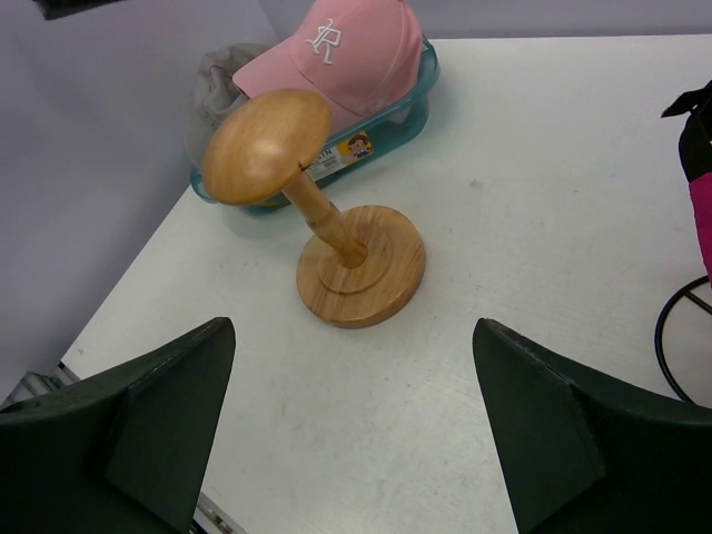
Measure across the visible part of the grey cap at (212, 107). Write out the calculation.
Actual size ≈ 16.6 cm
Opposite edges: (191, 159), (239, 43)
Apparent size = √((239 - 191)² + (159 - 43)²) = 126 px
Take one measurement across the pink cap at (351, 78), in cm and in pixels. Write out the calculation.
Actual size ≈ 14.0 cm
Opposite edges: (302, 23), (380, 109)
Apparent size = √((380 - 302)² + (109 - 23)²) = 116 px
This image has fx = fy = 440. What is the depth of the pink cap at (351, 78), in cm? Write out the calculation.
Distance = focal length · actual size / apparent size = 440 · 14.0 / 116 = 53.1 cm
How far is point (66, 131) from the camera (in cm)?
62.7
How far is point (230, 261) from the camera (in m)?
0.619
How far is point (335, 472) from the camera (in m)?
0.413
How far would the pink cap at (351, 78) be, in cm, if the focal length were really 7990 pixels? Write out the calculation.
Distance = focal length · actual size / apparent size = 7990 · 14.0 / 116 = 964.3 cm
